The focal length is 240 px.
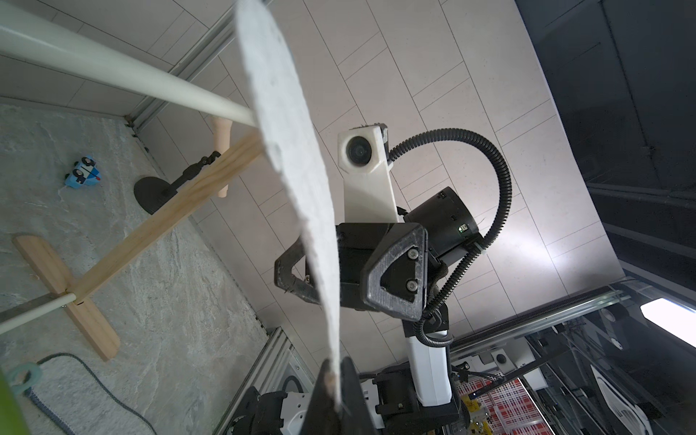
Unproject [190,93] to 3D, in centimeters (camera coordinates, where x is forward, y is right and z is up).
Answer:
(14.7, -8.9, 7.6)

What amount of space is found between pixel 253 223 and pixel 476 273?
0.656 m

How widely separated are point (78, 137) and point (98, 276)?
35.8 cm

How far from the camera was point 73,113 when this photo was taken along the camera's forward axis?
0.541m

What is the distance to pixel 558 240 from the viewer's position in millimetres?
616

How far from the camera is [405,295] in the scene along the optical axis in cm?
18.1

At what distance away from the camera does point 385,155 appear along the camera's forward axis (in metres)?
0.220

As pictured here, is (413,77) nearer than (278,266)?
No

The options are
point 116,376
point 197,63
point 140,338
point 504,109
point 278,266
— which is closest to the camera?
point 278,266

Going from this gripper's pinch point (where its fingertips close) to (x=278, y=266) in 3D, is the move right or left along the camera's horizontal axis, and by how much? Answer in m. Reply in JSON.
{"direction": "left", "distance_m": 0.045}

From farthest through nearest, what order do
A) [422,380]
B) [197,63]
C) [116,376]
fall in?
[197,63], [116,376], [422,380]

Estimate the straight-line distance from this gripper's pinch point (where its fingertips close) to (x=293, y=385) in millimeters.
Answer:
771

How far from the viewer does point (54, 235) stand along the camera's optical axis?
1.375ft

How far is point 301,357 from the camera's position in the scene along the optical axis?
2.743 ft

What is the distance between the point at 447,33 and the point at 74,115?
2.802ft

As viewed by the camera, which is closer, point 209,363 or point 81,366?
point 81,366

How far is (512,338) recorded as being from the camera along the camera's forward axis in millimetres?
652

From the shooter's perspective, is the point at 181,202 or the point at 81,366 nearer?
the point at 181,202

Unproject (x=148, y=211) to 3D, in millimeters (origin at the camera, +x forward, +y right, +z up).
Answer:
(594, -462, 37)

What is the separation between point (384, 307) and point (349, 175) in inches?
4.58

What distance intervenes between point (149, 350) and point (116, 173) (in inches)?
15.34

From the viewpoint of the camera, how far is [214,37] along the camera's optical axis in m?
0.603

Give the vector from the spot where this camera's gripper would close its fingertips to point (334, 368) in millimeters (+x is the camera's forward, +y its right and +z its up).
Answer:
(-20, -1, 10)

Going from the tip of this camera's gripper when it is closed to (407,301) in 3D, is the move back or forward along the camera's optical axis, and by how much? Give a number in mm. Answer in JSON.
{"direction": "forward", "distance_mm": 79}

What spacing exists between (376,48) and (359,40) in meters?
0.044

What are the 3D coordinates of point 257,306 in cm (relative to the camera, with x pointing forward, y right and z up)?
(81.2, -26.7, -24.4)

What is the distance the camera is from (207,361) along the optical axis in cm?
55.4
